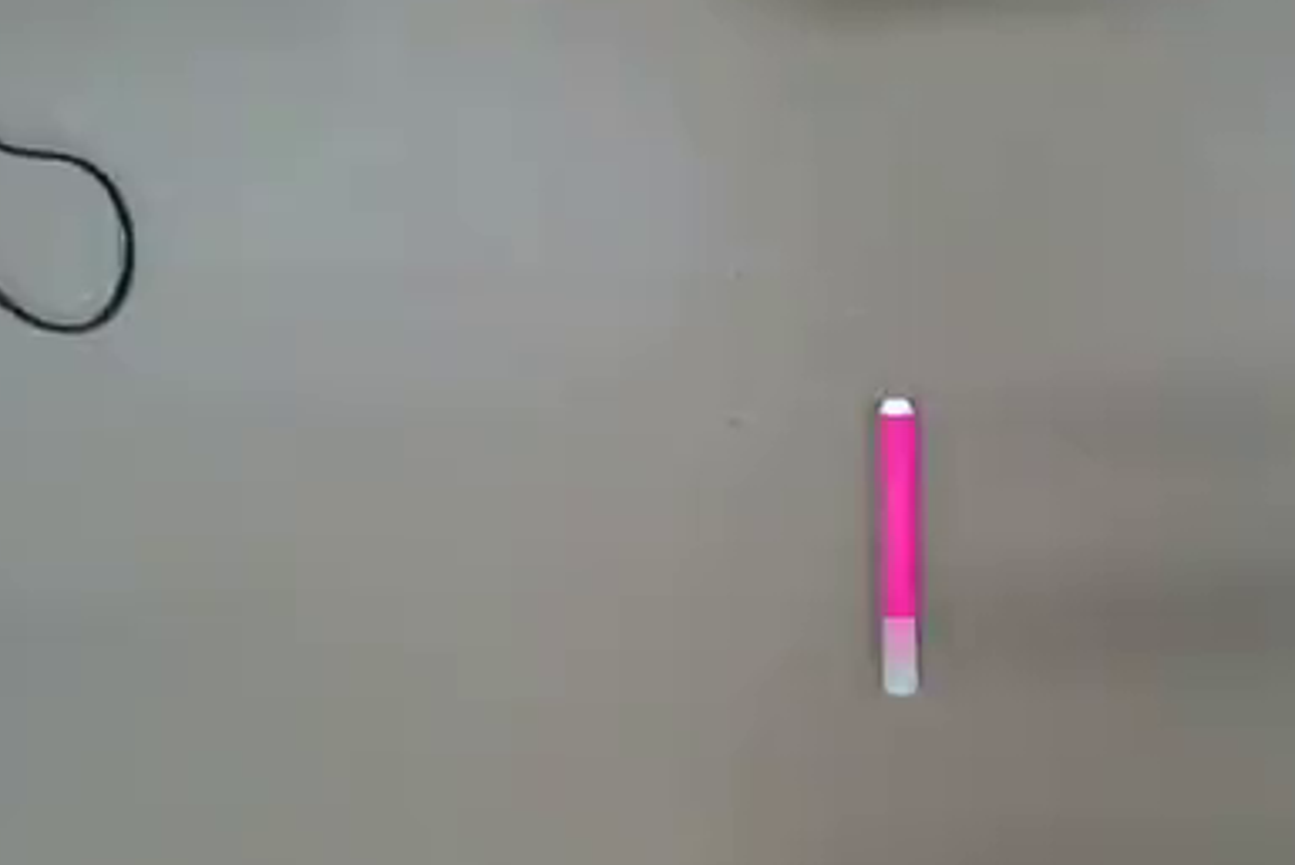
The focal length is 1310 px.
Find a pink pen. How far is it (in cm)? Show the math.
Pixel: (896, 543)
Endpoints: (896, 398), (902, 694)
Apparent span = √((902 - 896)² + (694 - 398)²) = 296 px
Physical span ≈ 13.4 cm
Distance from the camera = focal length × physical span / apparent span = 1310 × 13.4 / 296 = 59.3 cm
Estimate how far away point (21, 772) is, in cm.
60.2
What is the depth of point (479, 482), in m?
0.58
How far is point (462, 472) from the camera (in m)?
0.58
